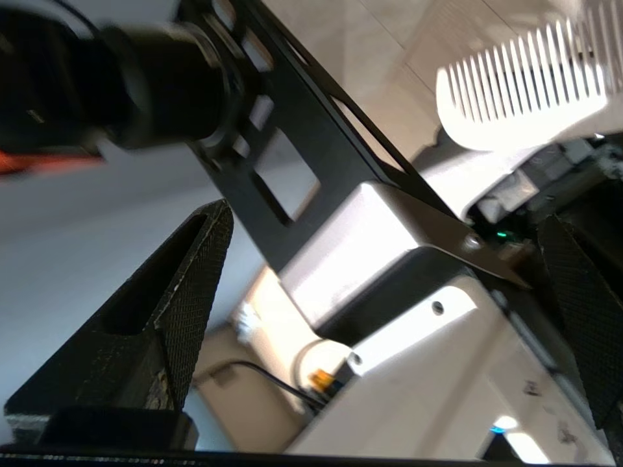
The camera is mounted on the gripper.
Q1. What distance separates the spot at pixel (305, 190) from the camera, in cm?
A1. around 31.3cm

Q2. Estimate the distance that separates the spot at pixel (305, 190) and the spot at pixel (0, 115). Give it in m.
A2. around 0.177m

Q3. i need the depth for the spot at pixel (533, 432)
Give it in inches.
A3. around 7.8in

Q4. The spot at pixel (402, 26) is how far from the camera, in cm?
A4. around 98.0cm

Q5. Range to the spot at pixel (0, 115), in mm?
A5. around 221mm

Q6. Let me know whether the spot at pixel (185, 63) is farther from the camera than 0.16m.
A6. yes

